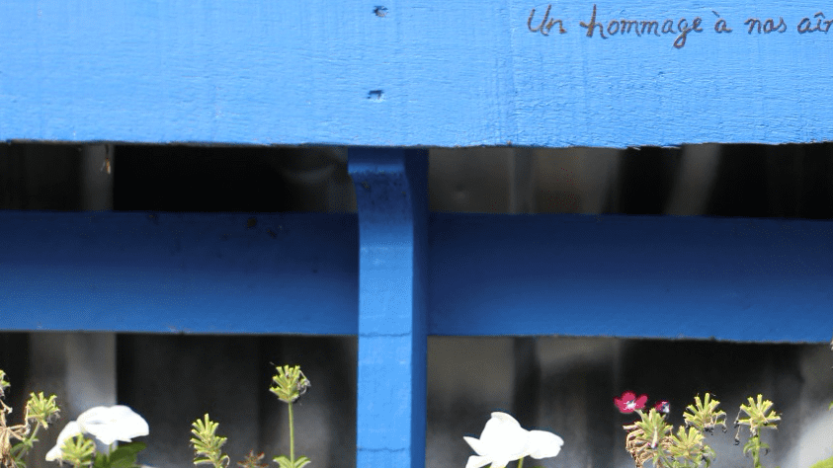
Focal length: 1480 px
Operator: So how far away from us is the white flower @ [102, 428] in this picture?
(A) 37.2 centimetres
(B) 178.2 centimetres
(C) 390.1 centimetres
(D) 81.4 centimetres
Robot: D
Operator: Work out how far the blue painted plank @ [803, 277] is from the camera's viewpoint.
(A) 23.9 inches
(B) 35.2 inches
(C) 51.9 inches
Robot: B
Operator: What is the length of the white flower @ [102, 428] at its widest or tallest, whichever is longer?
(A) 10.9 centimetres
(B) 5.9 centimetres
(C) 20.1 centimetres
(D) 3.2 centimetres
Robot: B
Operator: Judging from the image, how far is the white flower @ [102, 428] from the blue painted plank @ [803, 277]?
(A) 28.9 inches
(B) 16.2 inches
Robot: B
